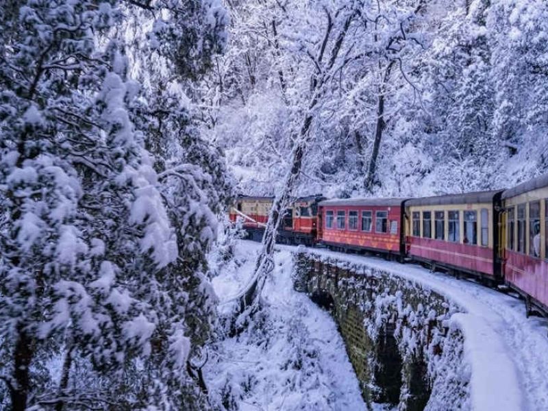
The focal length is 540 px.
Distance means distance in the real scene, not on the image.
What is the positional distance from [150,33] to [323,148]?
15727 mm

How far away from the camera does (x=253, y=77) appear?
2502cm

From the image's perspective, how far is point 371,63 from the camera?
16820 mm

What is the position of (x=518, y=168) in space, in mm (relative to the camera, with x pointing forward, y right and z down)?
(23534, 10573, -1582)

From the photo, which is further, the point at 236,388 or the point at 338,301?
the point at 338,301

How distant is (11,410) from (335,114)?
50.7ft

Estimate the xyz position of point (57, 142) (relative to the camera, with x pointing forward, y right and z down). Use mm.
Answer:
(4261, -1700, -499)

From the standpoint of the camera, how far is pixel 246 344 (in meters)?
15.8

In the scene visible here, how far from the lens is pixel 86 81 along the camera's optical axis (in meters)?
4.81

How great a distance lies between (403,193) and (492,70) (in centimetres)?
721

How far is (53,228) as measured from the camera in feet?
11.9

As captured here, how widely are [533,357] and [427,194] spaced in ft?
64.1

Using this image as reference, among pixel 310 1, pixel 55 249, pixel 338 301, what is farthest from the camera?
pixel 338 301

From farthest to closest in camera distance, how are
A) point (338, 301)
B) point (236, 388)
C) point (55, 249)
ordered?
point (338, 301) > point (236, 388) > point (55, 249)

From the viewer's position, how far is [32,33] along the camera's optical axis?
4131 mm

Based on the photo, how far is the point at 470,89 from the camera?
81.9 feet

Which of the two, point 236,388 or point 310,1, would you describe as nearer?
point 236,388

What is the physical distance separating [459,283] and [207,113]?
7.48 m

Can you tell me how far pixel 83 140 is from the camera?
4.53m

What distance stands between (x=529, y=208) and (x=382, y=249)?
1040cm

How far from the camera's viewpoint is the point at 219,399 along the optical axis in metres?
9.34

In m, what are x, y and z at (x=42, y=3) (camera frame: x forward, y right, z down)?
(4.10, -1.75, -1.53)
